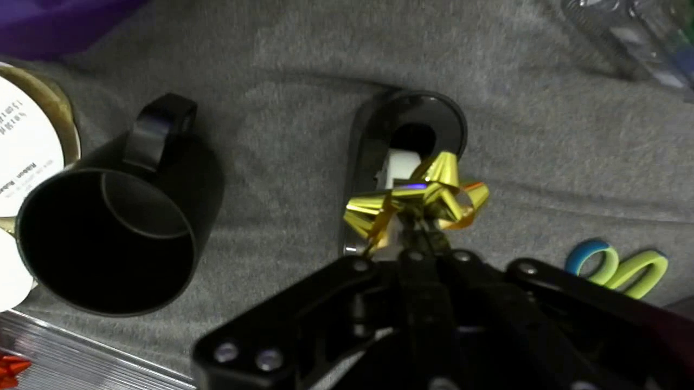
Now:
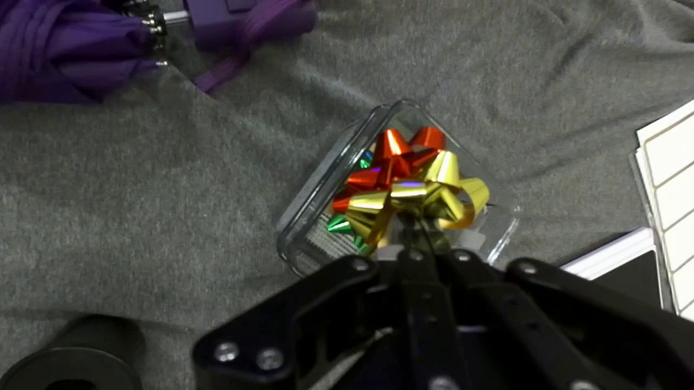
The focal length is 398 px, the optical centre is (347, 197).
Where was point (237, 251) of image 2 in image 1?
[517, 40]
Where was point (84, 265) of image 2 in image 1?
[387, 45]
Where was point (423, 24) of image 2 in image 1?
out of view
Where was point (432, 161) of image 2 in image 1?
moved
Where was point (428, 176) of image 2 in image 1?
moved
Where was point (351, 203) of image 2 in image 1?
moved
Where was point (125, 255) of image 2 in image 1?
[420, 38]
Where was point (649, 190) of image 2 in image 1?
out of view
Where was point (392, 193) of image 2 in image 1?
moved
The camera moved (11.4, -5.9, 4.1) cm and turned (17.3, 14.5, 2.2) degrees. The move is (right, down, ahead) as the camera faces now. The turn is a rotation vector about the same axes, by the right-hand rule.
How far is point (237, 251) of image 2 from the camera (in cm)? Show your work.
Same point in image 1: (517, 40)
Lens distortion: small
Corrected for the turn = (517, 40) rotated by (-17.3, -14.5, -2.2) degrees = (397, 170)
Parallax in x = 397 - 237 = 160 px
Pixels from centre = 397 - 347 = 50 px
Depth = (focal length · move right - pixels from centre · move ahead) / parallax = (398 · 11.4 - 50 · 4.1) / 160 = (4537.2 - 205) / 160 = 4332.2 / 160 = 27.1 cm
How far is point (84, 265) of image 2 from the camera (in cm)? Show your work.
Same point in image 1: (387, 45)
Lens distortion: small
Corrected for the turn = (387, 45) rotated by (-17.3, -14.5, -2.2) degrees = (282, 172)
Parallax in x = 282 - 84 = 198 px
Pixels from centre = 282 - 347 = -65 px
Depth = (focal length · move right - pixels from centre · move ahead) / parallax = (398 · 11.4 - (-65) · 4.1) / 198 = (4537.2 - (-266.5)) / 198 = 4803.7 / 198 = 24.3 cm
